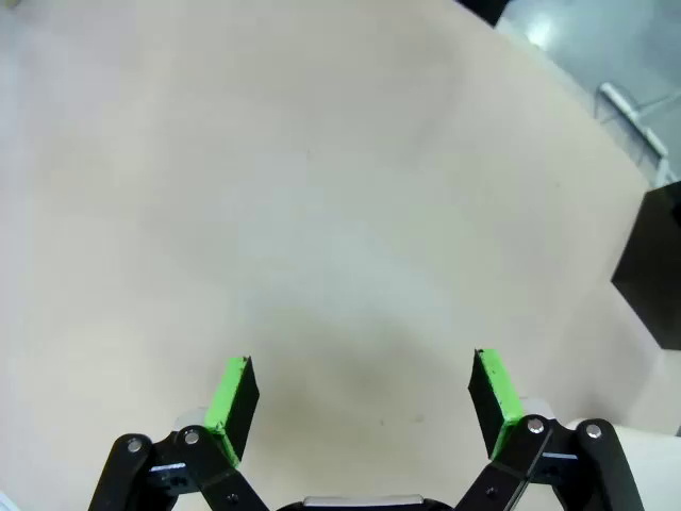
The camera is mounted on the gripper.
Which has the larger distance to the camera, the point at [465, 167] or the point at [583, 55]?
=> Looking at the point at [465, 167] and the point at [583, 55], the one further back is the point at [583, 55].
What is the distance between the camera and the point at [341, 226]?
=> Looking through the camera, the point at [341, 226] is about 0.256 metres away.
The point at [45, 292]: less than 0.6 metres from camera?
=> yes
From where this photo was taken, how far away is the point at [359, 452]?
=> The camera is separated from the point at [359, 452] by 0.243 metres.
